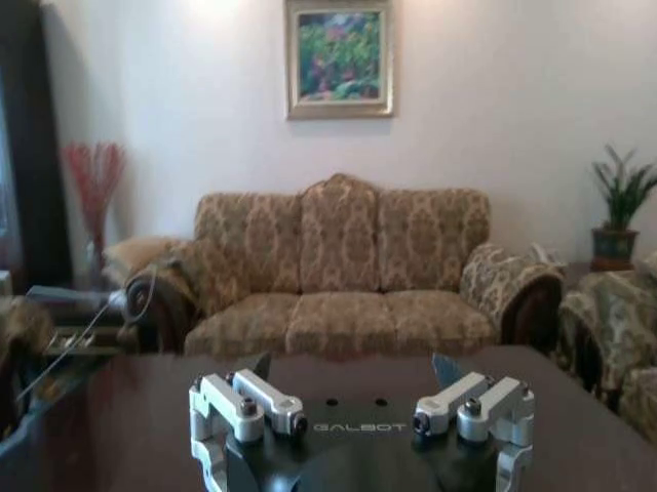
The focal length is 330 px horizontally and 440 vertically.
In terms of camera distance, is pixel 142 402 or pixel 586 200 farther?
pixel 586 200

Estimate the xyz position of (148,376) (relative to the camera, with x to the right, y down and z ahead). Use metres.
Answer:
(-0.673, 0.347, 1.227)

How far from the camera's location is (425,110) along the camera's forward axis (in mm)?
2533

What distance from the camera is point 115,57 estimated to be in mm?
2545

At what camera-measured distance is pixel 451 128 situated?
8.337 feet

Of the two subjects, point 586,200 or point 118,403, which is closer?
point 118,403

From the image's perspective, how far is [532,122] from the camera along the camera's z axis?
8.269 ft

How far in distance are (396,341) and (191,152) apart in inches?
75.75

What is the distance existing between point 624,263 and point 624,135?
800 mm

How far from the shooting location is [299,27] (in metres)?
2.459

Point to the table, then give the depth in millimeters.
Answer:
(123,411), 1030 millimeters

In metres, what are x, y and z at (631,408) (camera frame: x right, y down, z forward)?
(1.158, 0.454, 1.275)

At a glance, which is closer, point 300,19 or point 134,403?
point 134,403

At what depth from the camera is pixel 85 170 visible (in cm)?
244.8

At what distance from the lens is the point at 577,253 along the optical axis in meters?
2.613

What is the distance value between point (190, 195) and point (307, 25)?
132.5 cm

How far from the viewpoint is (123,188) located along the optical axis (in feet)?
8.677

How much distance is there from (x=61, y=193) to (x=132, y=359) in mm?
1934
